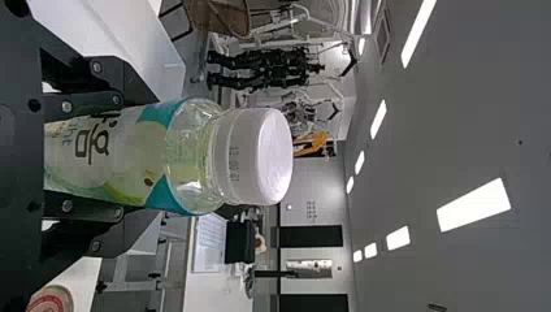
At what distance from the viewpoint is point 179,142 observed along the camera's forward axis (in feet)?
0.37

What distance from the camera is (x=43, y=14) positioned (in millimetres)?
347

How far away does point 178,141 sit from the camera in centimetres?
11.3
